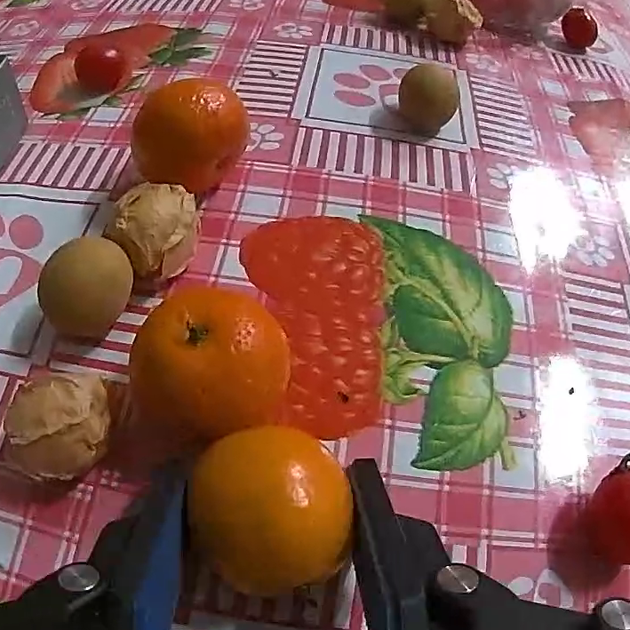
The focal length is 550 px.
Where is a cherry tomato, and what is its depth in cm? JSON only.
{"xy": [626, 518], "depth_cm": 10.6}
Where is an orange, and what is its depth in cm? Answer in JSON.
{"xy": [271, 502], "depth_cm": 9.6}
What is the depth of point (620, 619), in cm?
6.1
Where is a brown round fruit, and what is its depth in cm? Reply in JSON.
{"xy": [83, 290], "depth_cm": 13.6}
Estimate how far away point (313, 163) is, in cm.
19.0
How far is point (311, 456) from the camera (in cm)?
10.3
